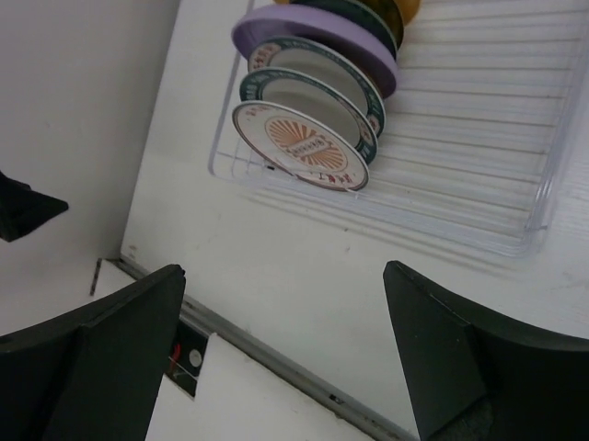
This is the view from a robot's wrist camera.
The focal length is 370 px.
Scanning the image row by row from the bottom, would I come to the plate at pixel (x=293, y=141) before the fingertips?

no

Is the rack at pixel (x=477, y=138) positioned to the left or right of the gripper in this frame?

right

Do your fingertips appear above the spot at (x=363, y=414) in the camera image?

yes

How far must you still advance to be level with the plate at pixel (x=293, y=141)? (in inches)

around 10.9 inches

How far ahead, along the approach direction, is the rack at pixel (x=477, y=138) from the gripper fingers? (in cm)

around 25.7 centimeters

